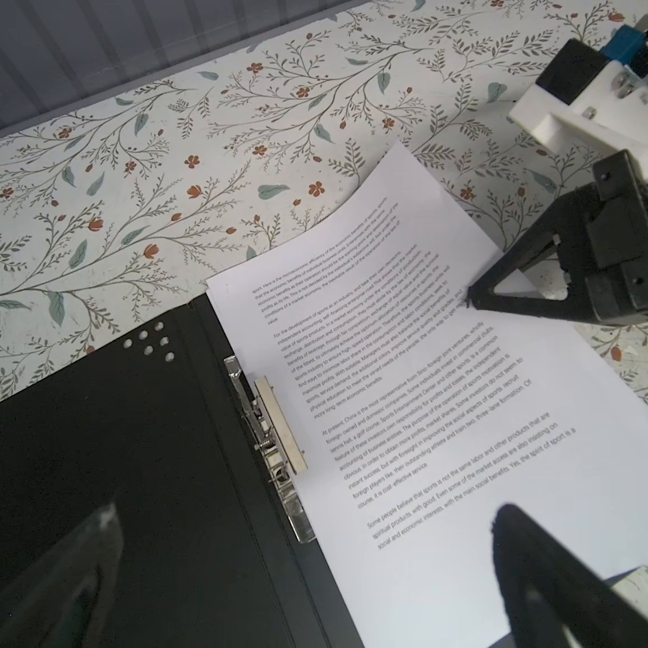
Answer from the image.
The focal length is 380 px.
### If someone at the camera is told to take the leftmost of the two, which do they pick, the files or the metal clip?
the metal clip

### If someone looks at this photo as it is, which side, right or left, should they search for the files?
right

